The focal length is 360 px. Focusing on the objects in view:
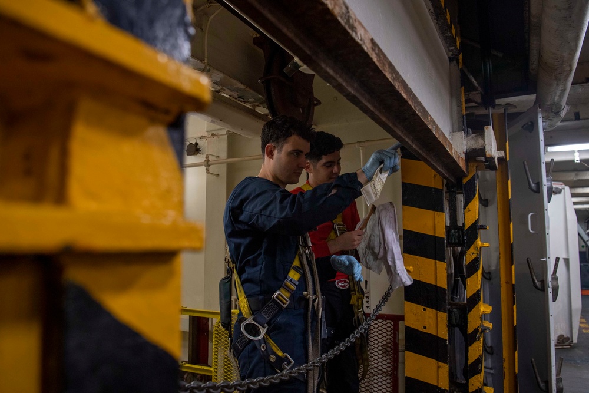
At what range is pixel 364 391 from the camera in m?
3.21

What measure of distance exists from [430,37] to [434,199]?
112 centimetres

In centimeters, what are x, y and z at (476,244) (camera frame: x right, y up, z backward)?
(128, -34, -256)

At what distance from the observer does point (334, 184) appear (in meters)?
1.55

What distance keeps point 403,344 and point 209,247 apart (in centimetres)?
239

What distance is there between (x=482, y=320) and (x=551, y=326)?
568 millimetres

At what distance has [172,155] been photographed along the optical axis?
440mm

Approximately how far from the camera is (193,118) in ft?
15.2

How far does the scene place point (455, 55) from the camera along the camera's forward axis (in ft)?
8.17

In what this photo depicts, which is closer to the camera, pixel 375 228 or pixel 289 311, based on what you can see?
pixel 289 311

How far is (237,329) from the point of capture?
5.72 feet

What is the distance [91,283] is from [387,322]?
3.17 m

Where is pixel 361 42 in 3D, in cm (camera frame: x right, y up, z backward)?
(18, 40, -95)

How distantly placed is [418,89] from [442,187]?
1.17 m

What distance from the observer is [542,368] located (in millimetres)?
2938

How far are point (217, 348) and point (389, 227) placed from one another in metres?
1.99

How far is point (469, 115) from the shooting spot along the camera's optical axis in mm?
3439

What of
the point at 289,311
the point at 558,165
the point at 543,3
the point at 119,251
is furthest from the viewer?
the point at 558,165

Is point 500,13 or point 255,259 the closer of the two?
point 255,259

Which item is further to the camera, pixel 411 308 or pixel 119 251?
pixel 411 308

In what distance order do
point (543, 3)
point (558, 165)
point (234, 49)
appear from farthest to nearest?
1. point (558, 165)
2. point (234, 49)
3. point (543, 3)

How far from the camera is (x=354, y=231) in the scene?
2.34 metres

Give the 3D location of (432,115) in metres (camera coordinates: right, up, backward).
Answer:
(0.69, 0.41, -1.82)
